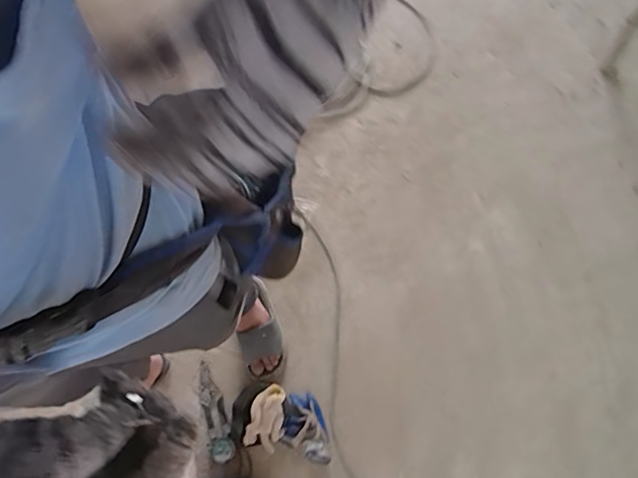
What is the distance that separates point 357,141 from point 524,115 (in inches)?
19.62

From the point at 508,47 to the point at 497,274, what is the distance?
705mm

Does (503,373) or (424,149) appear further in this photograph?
(424,149)

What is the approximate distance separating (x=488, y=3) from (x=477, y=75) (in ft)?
1.070

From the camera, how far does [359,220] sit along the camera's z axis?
1.420 meters

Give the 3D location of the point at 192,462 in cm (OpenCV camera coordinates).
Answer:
(-31.2, 55.3, 121.3)

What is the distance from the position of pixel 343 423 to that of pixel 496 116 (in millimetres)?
981

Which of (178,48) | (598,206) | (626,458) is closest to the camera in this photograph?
(178,48)

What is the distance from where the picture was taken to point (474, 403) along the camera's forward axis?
48.75 inches

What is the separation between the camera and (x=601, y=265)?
4.371 feet

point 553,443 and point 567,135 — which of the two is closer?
point 553,443

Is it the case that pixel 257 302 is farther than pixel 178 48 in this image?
Yes

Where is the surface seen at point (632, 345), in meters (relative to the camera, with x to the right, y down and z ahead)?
(0.824, 0.280, 1.289)

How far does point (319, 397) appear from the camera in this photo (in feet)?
4.241

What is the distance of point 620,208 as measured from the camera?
138.7 cm

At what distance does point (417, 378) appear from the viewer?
1274 mm

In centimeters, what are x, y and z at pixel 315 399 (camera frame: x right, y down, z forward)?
(-0.8, 41.9, 128.4)

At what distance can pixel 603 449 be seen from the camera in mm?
1197

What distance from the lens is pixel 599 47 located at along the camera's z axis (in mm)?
1520

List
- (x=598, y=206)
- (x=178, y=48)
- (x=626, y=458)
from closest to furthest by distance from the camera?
1. (x=178, y=48)
2. (x=626, y=458)
3. (x=598, y=206)

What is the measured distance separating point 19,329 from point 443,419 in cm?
109.7

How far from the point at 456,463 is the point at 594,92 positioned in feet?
3.728

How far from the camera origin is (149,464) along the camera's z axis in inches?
12.03
